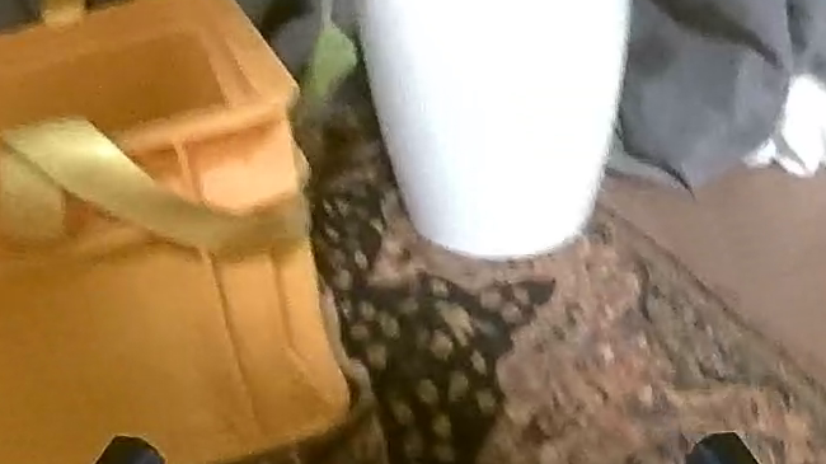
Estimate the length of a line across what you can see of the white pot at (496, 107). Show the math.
Physical span ≈ 12.1 cm
Edge pixels: (378, 117), (619, 100)
Span in the image = sqrt((619 - 378)^2 + (117 - 100)^2) = 242 px
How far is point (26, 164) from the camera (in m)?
0.20
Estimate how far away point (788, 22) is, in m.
0.42
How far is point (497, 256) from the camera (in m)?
0.41
